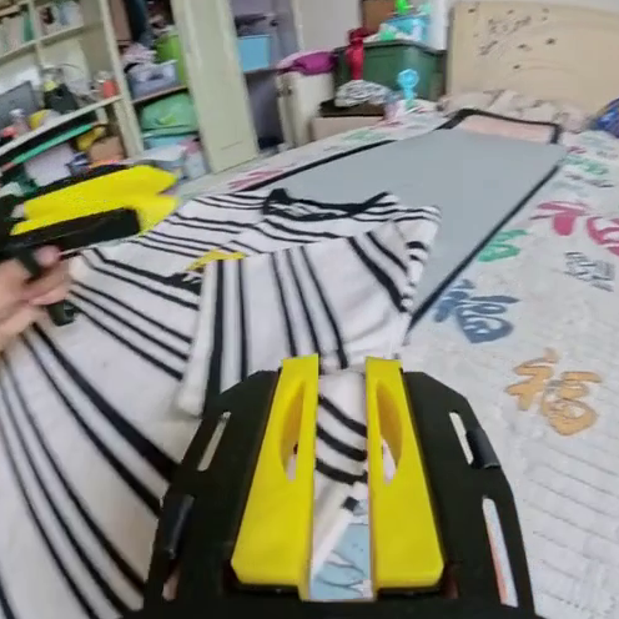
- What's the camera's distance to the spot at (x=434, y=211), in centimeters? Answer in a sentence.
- The spot at (x=434, y=211) lies at roughly 53.9 centimeters from the camera.
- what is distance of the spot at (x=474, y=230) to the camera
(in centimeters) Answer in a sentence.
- Seen from the camera, the spot at (x=474, y=230) lies at a depth of 56.0 centimeters.
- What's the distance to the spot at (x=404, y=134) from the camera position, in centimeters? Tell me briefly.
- The depth of the spot at (x=404, y=134) is 149.2 centimeters.
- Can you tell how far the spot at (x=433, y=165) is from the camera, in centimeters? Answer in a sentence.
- The range from the camera to the spot at (x=433, y=165) is 95.6 centimeters.
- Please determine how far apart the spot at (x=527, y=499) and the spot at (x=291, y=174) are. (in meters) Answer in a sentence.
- In the real scene, the spot at (x=527, y=499) and the spot at (x=291, y=174) are separated by 1.063 meters, point to point.
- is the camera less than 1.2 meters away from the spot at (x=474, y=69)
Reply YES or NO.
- NO
